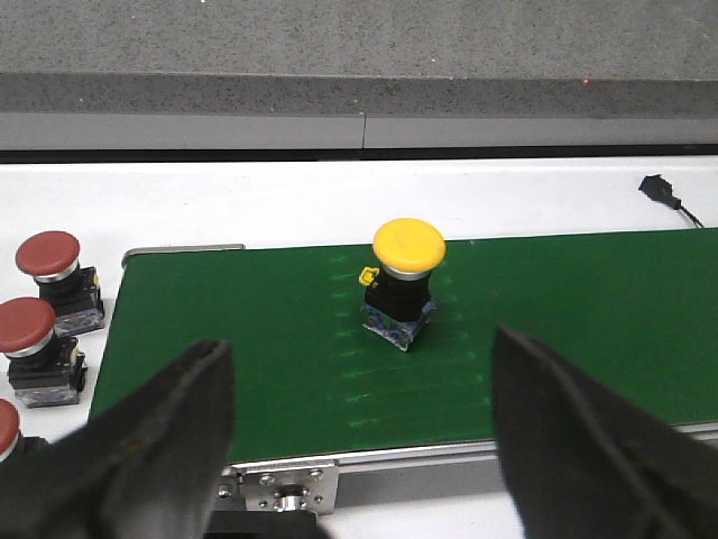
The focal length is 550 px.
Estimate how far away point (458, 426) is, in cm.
29.4
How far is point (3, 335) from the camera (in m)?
0.31
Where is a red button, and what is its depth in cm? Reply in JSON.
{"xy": [46, 253], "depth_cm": 35.6}
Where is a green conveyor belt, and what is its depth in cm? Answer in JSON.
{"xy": [624, 302], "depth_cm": 36.1}
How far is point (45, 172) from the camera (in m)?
0.52
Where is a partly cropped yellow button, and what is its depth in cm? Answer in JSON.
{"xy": [410, 246], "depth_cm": 28.6}
